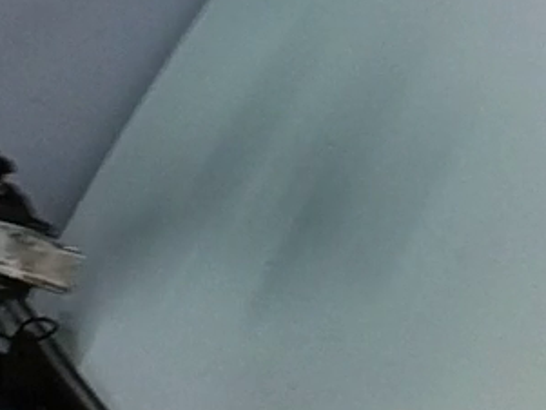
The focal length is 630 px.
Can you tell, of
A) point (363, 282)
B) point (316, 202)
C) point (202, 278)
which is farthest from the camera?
point (202, 278)

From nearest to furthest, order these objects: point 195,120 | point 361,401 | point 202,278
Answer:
point 361,401 → point 202,278 → point 195,120

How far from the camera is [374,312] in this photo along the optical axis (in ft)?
1.514

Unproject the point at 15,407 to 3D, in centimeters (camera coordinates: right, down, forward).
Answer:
(-27.0, 21.1, 59.4)

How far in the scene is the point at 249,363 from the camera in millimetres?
515

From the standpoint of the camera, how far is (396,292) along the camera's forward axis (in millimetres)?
458

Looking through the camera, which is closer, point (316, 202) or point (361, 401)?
point (361, 401)

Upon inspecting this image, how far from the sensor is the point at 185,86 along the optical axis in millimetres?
771

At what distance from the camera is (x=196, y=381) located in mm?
542

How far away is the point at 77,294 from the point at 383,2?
480mm

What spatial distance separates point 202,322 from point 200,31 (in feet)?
1.358

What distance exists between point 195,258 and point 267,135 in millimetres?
143

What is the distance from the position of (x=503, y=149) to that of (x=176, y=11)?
0.498m

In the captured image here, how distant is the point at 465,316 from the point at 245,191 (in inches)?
10.58

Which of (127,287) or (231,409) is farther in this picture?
(127,287)

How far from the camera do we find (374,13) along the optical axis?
0.614 meters

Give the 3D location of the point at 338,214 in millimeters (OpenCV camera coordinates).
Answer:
(55, 8, 526)

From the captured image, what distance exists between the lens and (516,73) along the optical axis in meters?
0.474

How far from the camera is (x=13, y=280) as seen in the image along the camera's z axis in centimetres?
24.8

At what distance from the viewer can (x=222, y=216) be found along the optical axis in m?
0.617

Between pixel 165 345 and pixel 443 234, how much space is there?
11.35 inches

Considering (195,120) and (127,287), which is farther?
(195,120)

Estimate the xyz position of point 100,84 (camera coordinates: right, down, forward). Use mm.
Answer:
(-219, -147, 760)
